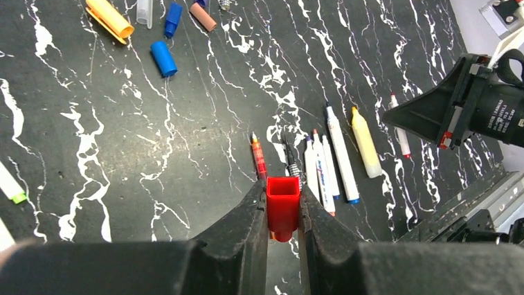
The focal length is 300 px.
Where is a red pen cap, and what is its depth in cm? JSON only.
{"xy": [283, 207], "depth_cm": 12.2}
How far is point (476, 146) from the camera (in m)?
0.60
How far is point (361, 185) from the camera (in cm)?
42.0
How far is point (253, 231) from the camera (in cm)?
8.5
